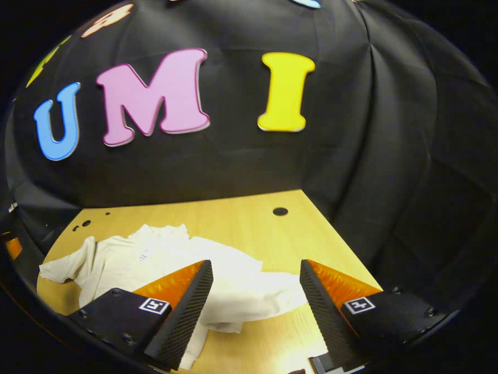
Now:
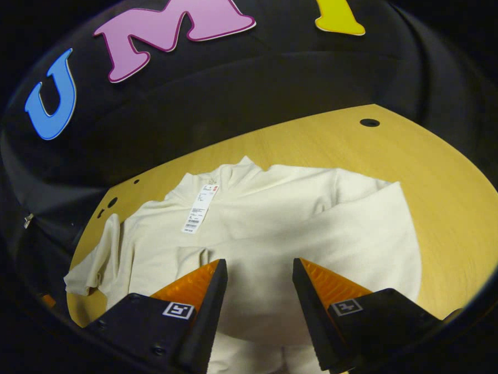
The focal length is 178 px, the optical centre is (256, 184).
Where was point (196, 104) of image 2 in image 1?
[161, 176]
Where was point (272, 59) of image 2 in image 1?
[217, 155]
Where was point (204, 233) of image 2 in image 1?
[150, 266]
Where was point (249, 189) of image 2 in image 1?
[176, 246]
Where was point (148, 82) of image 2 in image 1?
[131, 152]
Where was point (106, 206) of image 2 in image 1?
[81, 224]
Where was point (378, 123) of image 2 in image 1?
[286, 213]
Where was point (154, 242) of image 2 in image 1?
[117, 262]
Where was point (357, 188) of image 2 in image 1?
[232, 260]
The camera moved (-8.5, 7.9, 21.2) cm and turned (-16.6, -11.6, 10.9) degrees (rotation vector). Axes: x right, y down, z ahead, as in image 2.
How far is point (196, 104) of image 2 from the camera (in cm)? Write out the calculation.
Match in image 1: (161, 176)
Lens distortion: too large to triangulate
Depth by eye ≈ 38.2 cm
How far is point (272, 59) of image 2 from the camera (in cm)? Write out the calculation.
Match in image 1: (217, 155)
Lens distortion: too large to triangulate
Depth by eye ≈ 31.7 cm
